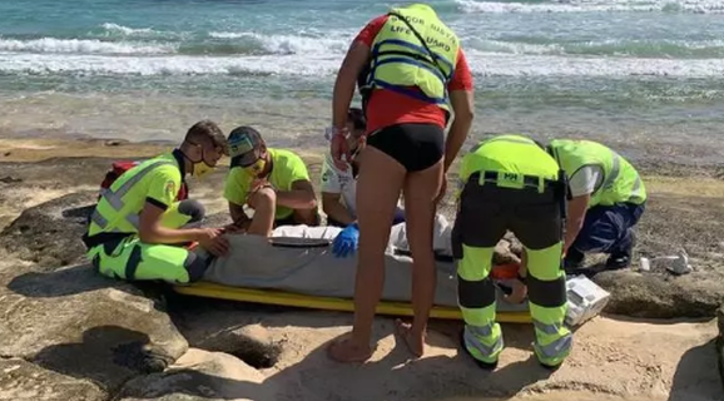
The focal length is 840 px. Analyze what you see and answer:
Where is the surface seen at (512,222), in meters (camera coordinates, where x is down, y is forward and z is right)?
(0.09, 3.57, 0.64)

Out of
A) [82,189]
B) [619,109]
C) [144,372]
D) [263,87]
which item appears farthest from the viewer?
[263,87]

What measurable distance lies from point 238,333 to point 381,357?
706 millimetres

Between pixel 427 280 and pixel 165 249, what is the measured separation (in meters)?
1.41

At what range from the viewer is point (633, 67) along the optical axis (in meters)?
15.9

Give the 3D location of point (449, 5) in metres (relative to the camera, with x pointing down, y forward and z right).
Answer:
(-7.28, 31.10, 3.25)

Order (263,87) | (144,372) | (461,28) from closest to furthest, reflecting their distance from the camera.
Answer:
(144,372) < (263,87) < (461,28)

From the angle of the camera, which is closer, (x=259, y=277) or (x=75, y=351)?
(x=75, y=351)

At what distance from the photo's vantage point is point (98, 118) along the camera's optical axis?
1123 centimetres

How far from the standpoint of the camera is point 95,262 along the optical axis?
175 inches

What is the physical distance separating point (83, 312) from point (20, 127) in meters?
7.43

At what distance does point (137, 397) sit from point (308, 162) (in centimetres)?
526

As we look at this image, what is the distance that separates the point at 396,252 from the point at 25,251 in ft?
7.57

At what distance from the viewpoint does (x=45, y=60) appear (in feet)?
53.6

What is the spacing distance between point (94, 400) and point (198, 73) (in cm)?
1241

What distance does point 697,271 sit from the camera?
484 cm

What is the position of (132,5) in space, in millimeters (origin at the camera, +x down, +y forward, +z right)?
(-6846, 29591, -8070)

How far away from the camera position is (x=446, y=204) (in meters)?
6.25

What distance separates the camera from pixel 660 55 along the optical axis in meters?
17.9

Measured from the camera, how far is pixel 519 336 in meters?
4.20

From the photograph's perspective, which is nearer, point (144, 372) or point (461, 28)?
point (144, 372)

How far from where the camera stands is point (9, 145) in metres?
9.38

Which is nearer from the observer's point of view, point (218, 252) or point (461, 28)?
point (218, 252)
